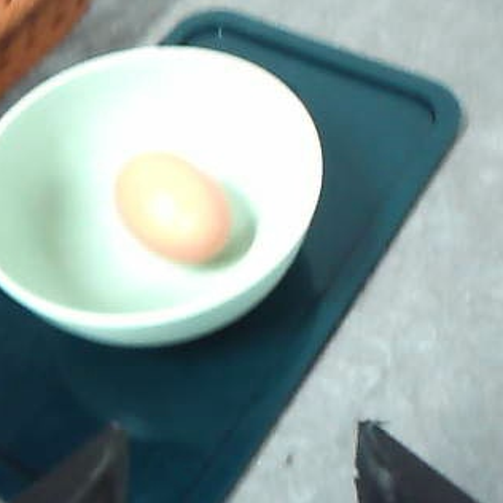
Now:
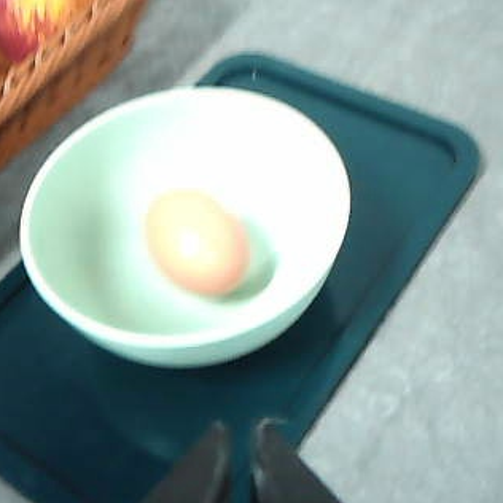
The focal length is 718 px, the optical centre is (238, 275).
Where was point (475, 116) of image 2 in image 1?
[455, 72]
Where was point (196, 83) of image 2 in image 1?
[159, 43]
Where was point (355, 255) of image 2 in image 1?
[332, 221]
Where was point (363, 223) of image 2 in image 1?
[339, 186]
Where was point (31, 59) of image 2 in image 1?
out of view
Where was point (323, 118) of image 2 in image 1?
[294, 77]
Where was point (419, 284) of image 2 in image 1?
[399, 249]
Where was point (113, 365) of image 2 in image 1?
[77, 345]
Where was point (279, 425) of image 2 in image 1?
[254, 403]
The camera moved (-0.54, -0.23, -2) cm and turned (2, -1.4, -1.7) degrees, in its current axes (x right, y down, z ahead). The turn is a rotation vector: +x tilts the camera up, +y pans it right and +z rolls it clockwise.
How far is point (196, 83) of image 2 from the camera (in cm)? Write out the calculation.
In image 1: (159, 43)
Lens distortion: small
Without the rotation = (159, 43) rotated by (-2, 1.4, 1.7) degrees = (184, 69)
Shift in y = 69 - 83 = -14 px
Pixels from centre = 69 - 275 = -206 px
Depth = (focal length * move down - pixels from centre * move ahead) / shift = (718 * (-0.23) - (-206) * (-2)) / (-14) = (-165.14 - 412) / (-14) = -577.14 / (-14) = 41.2 cm
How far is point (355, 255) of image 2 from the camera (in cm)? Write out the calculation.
In image 1: (332, 221)
Lens distortion: small
Without the rotation = (332, 221) rotated by (-2, 1.4, 1.7) degrees = (351, 249)
Shift in y = 249 - 255 = -6 px, too small to triangulate
Estimated depth: about 34.4 cm
